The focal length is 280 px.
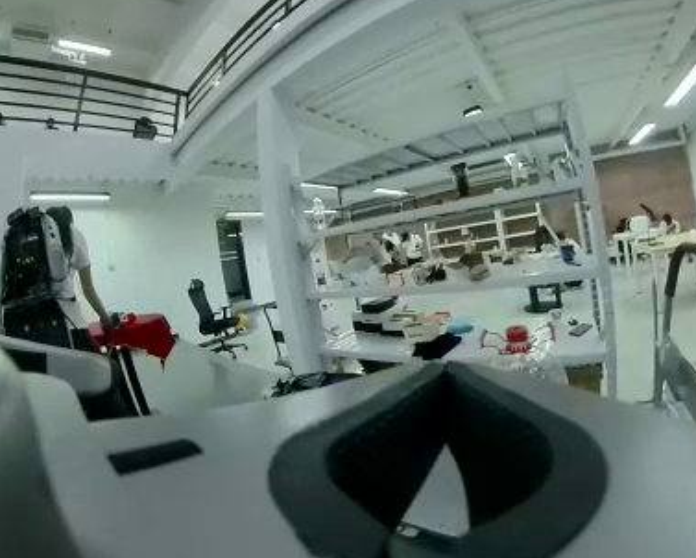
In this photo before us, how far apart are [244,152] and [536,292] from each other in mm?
4672

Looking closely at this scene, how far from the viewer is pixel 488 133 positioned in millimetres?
1414

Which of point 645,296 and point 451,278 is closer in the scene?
point 451,278

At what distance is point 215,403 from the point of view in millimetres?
2285

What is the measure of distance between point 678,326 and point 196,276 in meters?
6.87

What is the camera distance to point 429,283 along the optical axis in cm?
150.2

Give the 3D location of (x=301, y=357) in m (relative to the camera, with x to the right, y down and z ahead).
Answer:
(-0.359, 0.590, 2.207)

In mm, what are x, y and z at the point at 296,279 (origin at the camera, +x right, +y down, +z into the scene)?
(-385, 10, 2174)

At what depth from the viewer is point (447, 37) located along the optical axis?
5.326ft

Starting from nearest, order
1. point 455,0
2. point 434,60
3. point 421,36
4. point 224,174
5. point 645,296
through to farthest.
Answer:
point 455,0
point 421,36
point 434,60
point 645,296
point 224,174

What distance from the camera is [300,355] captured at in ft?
7.28

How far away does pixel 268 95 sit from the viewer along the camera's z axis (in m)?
2.01

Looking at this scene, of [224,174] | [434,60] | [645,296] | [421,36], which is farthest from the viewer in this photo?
[224,174]

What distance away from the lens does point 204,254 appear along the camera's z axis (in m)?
5.28

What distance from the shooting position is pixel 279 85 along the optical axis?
1956 mm

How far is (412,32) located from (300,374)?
2796 mm

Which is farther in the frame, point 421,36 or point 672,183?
point 672,183

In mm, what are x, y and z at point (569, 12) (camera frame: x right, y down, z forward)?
(1496, -2012, 1036)

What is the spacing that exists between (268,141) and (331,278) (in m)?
1.16

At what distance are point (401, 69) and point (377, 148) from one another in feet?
4.32

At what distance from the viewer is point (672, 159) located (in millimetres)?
2383

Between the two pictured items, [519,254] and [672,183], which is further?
[672,183]

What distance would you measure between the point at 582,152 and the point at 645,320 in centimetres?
253.5
